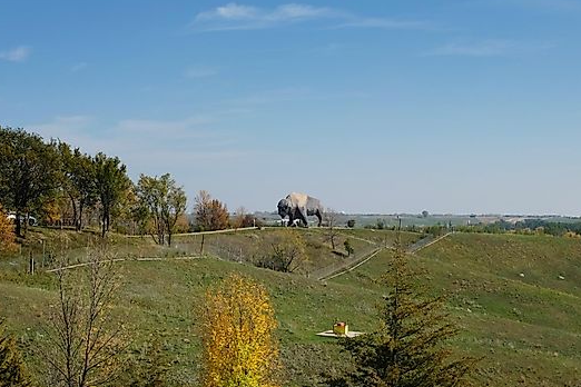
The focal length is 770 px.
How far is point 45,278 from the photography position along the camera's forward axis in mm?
53947

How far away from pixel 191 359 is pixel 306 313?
18427 mm

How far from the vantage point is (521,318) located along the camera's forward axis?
68799mm

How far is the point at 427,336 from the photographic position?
26482 mm

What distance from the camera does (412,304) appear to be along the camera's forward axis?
2714 cm

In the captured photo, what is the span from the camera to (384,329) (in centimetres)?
2673

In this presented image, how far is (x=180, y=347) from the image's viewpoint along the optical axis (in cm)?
4055

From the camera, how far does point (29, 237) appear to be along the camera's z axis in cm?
7712

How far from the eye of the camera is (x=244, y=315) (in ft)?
97.2

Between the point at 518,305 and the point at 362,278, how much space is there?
1578cm

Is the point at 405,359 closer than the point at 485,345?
Yes

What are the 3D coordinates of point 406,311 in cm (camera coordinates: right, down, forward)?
(405, 413, 2681)

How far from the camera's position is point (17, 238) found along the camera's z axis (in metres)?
74.9

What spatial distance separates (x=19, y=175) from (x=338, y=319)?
39.8 meters

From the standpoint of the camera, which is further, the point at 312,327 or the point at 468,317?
the point at 468,317

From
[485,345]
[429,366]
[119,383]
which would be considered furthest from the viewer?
[485,345]

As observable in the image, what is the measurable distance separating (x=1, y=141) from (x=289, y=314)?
41.7 m

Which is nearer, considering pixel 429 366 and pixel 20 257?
pixel 429 366

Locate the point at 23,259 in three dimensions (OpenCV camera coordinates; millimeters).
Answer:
(-21848, 5448, 63599)

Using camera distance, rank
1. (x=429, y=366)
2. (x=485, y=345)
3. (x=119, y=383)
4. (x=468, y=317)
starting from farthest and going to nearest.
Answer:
(x=468, y=317), (x=485, y=345), (x=119, y=383), (x=429, y=366)

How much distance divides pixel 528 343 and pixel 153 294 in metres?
27.1

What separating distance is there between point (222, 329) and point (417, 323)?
7.34 meters

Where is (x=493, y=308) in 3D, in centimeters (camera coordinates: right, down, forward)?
(1888, 1072, 7157)
